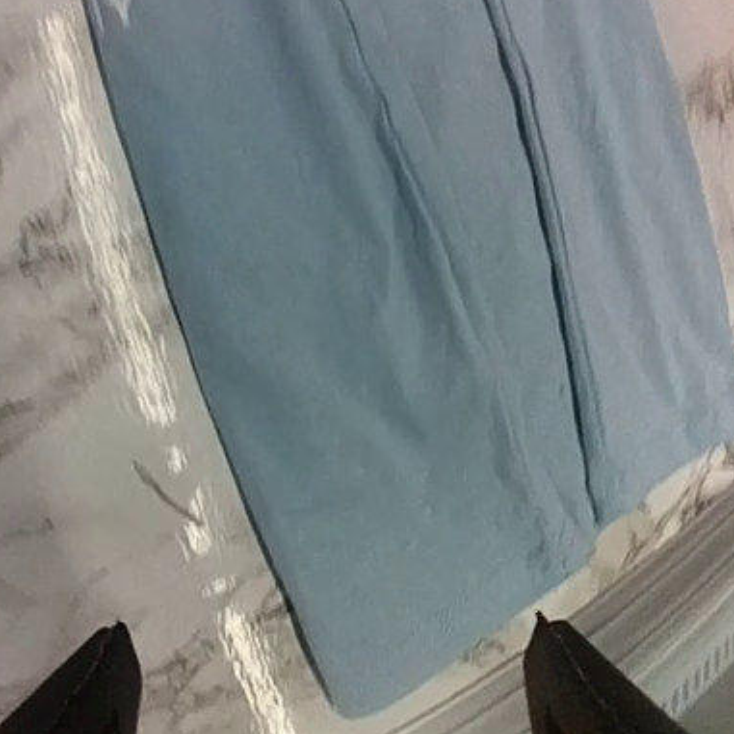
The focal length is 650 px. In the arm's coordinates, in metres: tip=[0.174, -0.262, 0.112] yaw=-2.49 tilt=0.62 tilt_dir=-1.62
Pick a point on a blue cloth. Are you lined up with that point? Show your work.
Blue cloth: pixel (320, 76)
Where the gripper would land if lowered vertically: (189, 515)
Gap right in the image ≈ 0.043 m
Gap up in the image ≈ 0.138 m
Image right, in the arm's axes = (cos(yaw), sin(yaw)) = (cos(-2.49), sin(-2.49)) = (-0.795, -0.606)
Image up, in the arm's axes = (-sin(yaw), cos(yaw)) = (0.606, -0.795)
Move = gap right × image right + gap up × image up = 0.043 × (-0.795, -0.606) + 0.138 × (0.606, -0.795) = (0.049, -0.136) m
New position = tip + move = (0.174, -0.262) + (0.049, -0.136) = (0.223, -0.398) m
Distance to move = √(0.049² + (-0.136)²) = 0.145 m
Lined up (within 0.02 m)? 0.145 ≥ 0.02, so no
